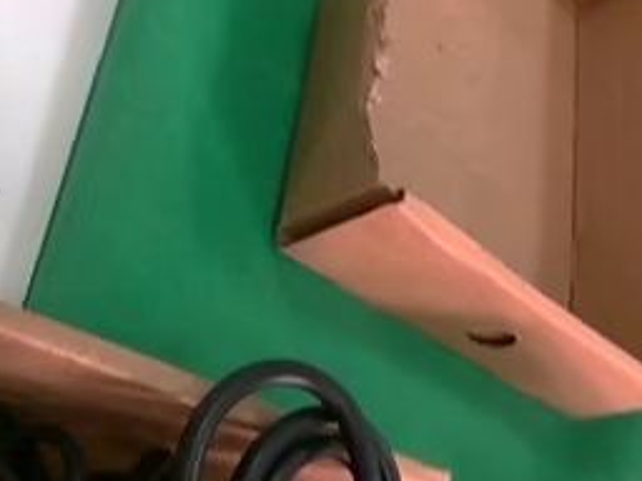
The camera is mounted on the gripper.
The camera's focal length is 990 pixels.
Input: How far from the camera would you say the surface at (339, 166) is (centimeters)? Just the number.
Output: 29.9
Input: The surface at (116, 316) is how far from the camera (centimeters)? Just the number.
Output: 27.2
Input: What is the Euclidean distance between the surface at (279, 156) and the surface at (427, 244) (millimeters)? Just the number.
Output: 65
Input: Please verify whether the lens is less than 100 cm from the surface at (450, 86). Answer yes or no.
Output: yes
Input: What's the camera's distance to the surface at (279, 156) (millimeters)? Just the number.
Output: 333
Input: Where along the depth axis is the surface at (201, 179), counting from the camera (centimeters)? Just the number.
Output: 30.8
